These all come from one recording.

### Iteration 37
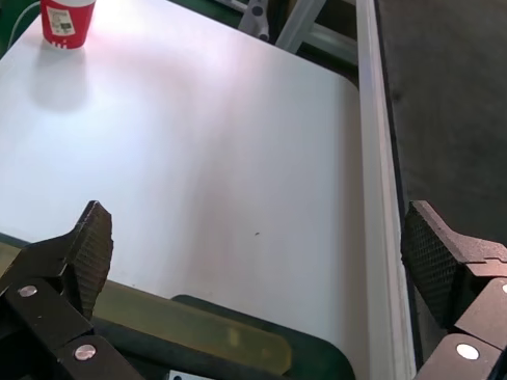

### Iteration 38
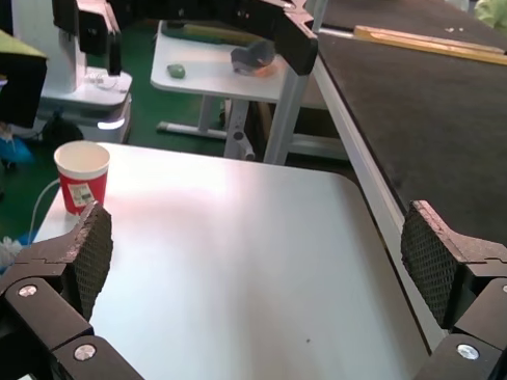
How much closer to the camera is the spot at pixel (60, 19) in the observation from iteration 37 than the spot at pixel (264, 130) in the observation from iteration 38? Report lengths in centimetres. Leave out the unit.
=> 82.8
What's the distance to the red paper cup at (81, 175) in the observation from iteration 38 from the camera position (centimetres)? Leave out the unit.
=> 68.8
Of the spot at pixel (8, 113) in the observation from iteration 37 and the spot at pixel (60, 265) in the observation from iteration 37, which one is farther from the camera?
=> spot at pixel (8, 113) in the observation from iteration 37
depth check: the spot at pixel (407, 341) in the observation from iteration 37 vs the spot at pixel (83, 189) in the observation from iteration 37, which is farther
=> spot at pixel (83, 189) in the observation from iteration 37
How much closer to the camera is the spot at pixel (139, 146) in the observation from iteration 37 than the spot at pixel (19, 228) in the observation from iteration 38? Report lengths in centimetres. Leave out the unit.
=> 113.7
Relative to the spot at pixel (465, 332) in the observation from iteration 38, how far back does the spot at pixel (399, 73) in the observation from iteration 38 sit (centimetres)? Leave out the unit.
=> 82.0
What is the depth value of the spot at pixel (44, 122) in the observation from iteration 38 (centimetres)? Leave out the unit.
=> 215.9
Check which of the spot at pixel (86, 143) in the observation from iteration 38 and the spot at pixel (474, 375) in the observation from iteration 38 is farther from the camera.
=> spot at pixel (86, 143) in the observation from iteration 38
